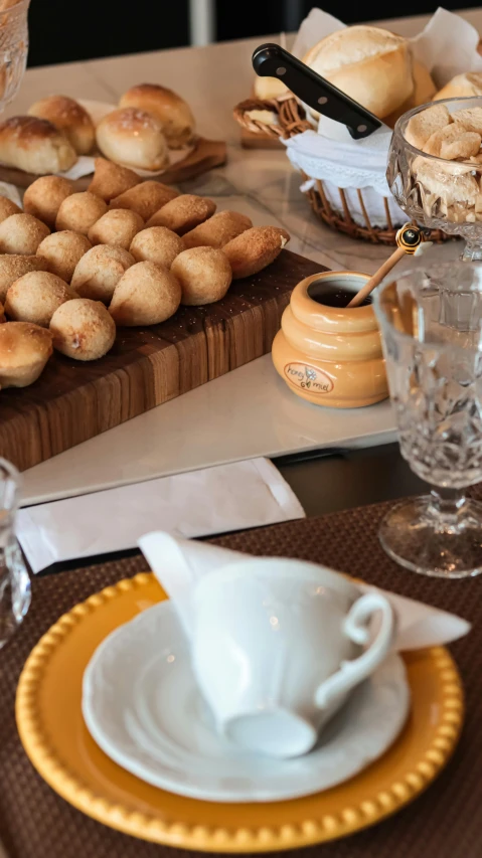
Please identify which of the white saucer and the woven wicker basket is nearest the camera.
the white saucer
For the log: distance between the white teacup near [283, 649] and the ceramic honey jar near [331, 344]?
396 mm
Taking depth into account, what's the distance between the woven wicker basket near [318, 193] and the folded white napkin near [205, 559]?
683 mm
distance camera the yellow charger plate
731 mm
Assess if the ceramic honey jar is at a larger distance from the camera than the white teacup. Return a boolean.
true
